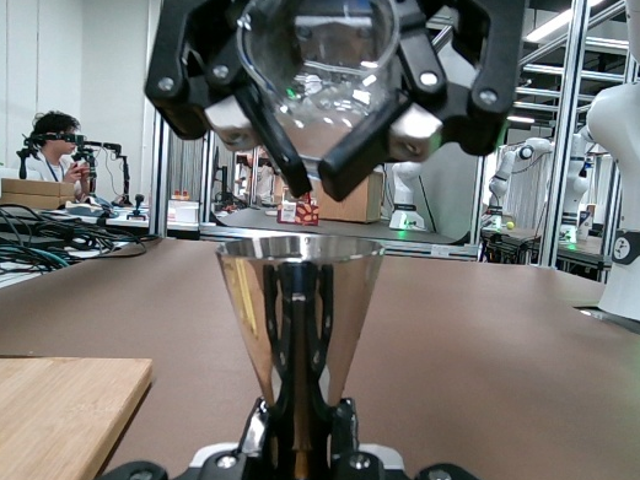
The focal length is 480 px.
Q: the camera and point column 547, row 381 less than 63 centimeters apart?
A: Yes
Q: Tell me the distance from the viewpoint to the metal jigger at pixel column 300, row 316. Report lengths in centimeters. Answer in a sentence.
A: From the lens, the metal jigger at pixel column 300, row 316 is about 11.3 centimeters away.
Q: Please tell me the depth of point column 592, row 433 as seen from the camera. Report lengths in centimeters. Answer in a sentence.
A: The camera sees point column 592, row 433 at a depth of 36.0 centimeters.
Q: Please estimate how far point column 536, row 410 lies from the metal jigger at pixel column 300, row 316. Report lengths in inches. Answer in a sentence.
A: The direct distance between point column 536, row 410 and the metal jigger at pixel column 300, row 316 works out to 14.2 inches.
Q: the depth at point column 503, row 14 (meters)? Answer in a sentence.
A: Point column 503, row 14 is at a depth of 0.190 meters.
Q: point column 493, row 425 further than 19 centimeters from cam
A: Yes
